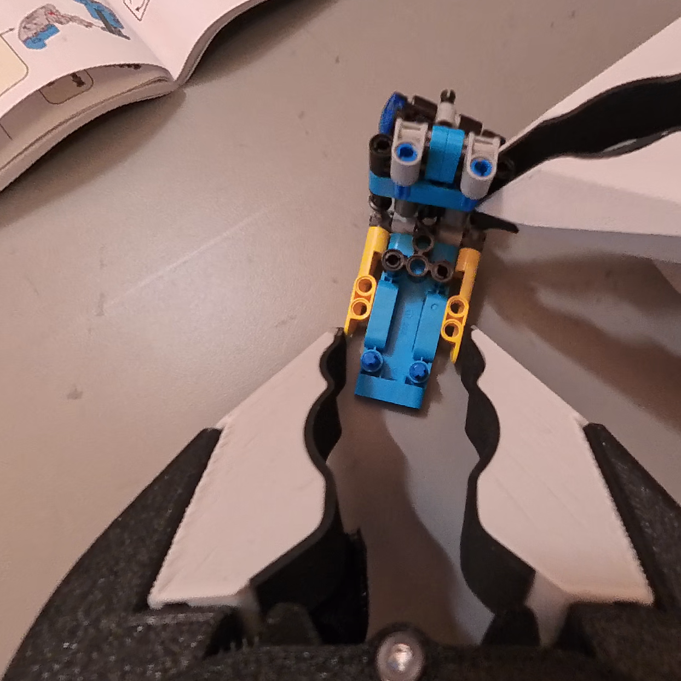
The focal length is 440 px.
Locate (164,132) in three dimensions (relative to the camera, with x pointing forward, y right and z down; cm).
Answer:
(18.6, -6.3, -7.7)

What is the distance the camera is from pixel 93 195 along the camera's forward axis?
7.15 inches

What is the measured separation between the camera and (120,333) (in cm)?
16.7

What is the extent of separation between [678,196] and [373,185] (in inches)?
2.99

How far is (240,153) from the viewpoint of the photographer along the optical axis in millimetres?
181

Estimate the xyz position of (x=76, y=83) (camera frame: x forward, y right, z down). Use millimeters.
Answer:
(179, -88, -88)

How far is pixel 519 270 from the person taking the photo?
0.518 feet

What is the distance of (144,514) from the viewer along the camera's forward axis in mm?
77

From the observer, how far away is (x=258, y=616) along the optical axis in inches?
2.52

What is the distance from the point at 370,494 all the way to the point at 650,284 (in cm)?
12.8

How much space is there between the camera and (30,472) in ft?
0.517

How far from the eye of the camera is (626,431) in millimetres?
139

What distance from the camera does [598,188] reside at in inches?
3.60

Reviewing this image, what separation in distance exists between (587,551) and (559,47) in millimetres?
202

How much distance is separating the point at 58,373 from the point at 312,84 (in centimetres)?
14.2

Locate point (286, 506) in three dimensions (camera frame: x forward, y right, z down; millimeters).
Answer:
(75, -8, 29)
